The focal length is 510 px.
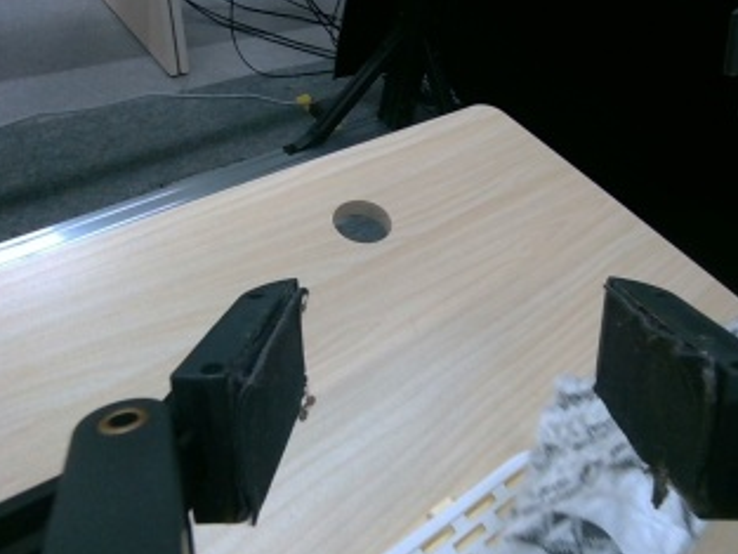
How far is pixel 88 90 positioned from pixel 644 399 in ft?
5.478

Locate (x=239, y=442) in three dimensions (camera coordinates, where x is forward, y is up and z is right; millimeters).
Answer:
(70, -22, -17)

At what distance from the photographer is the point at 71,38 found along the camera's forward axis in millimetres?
1586

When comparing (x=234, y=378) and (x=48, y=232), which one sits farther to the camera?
(x=48, y=232)

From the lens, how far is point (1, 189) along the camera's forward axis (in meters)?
1.197

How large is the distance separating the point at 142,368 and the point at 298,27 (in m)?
1.781

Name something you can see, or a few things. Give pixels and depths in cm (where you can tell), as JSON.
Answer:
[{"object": "patterned cloth", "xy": [597, 458]}, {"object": "basket", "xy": [468, 517], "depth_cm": 28.3}]

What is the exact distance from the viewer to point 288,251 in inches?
15.67

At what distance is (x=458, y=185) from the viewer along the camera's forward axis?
0.476 meters

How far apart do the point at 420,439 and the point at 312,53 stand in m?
1.667

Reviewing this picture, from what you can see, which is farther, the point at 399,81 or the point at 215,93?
the point at 215,93

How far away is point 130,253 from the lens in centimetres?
37.7

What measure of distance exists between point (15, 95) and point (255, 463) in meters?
1.662

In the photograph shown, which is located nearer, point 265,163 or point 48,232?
point 48,232

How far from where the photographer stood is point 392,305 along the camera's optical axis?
38.0 centimetres

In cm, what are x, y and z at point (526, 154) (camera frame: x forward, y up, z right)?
(52.3, 12.9, 16.6)

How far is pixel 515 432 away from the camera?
331 millimetres

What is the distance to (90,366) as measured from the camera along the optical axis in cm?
32.2
